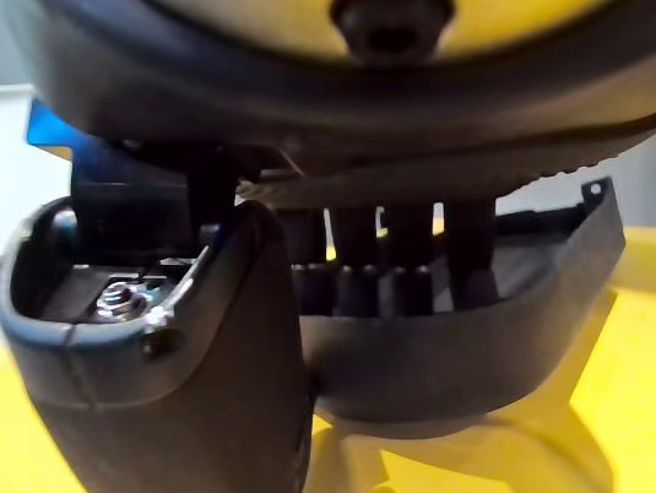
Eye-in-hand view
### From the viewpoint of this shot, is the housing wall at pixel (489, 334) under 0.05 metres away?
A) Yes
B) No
B

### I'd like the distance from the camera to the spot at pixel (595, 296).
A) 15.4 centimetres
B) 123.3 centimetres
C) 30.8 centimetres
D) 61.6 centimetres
A

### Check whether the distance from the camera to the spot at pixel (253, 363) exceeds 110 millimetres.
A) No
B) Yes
A

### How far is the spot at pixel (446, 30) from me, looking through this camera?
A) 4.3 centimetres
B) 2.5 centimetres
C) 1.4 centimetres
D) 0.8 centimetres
A

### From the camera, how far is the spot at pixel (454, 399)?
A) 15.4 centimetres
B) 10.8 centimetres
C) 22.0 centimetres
B

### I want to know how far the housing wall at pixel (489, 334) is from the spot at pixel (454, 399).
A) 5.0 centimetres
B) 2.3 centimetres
B

